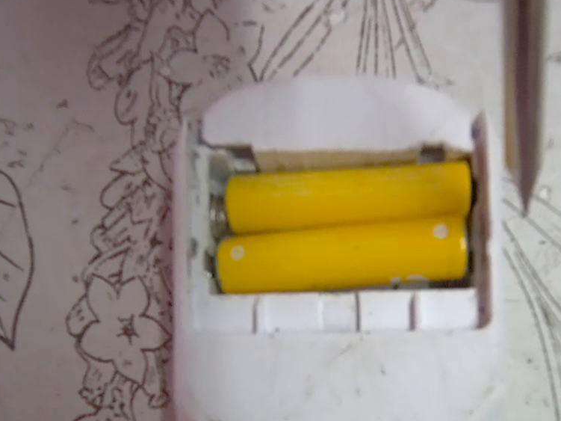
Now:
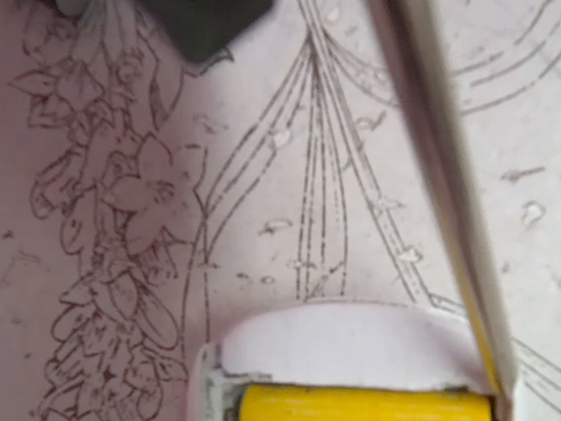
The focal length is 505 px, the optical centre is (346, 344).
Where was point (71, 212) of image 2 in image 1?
[126, 84]
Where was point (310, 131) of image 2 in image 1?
[364, 11]
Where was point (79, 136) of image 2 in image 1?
[139, 11]
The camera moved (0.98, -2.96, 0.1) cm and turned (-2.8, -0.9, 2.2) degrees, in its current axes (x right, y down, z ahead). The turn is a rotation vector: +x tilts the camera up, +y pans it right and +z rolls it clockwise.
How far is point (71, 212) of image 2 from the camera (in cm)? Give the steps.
Match in image 1: (126, 84)
Lens distortion: small, but non-square pixels can throw off triangulation
Depth ≈ 10.4 cm
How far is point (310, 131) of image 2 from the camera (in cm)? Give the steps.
Match in image 1: (364, 11)
Lens distortion: small, but non-square pixels can throw off triangulation
Depth ≈ 9.8 cm
